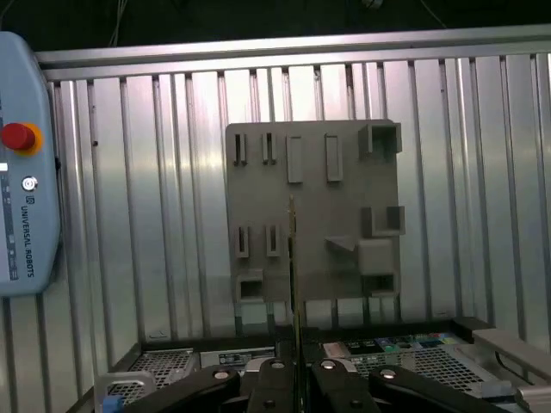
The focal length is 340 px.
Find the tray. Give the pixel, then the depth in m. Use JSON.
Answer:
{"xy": [345, 207], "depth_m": 0.414}

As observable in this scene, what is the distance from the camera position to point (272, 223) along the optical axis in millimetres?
411

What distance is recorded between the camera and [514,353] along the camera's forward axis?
0.311 meters

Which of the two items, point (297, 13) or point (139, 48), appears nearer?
point (139, 48)

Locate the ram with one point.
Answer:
(292,249)

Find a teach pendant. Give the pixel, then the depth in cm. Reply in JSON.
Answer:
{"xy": [25, 189], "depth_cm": 37.5}

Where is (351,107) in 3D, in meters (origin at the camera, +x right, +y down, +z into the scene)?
(0.097, -0.130, 0.428)

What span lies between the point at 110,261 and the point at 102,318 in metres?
0.070

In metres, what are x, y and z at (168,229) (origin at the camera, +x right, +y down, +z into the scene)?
(-0.129, 0.022, 0.417)

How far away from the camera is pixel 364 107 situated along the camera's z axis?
0.424 meters

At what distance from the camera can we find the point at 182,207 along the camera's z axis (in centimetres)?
41.7

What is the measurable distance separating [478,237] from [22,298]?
0.567 m

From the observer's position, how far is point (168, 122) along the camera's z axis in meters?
0.416

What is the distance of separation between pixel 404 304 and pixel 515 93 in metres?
0.304

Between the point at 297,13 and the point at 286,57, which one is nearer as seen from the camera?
the point at 286,57

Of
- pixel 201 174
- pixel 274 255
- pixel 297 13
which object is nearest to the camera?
pixel 274 255

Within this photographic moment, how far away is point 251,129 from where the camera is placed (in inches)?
16.16

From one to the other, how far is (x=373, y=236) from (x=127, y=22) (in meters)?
1.262

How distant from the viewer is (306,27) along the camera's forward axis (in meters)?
1.228

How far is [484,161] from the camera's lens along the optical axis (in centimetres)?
42.8
